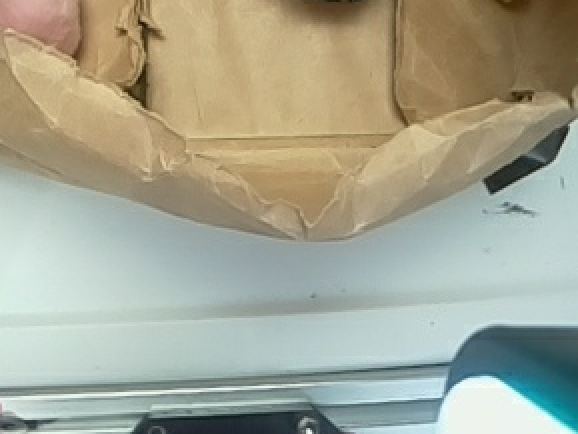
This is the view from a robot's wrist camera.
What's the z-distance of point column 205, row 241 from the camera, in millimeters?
Roughly 277 mm.
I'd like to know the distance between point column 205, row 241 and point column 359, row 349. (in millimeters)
It's about 79 mm.
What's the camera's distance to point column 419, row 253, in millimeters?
Around 293 mm.
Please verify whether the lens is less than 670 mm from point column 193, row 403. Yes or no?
Yes.
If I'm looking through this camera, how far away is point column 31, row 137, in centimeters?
Looks like 14.7 cm.
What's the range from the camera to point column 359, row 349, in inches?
Roughly 11.4 in.
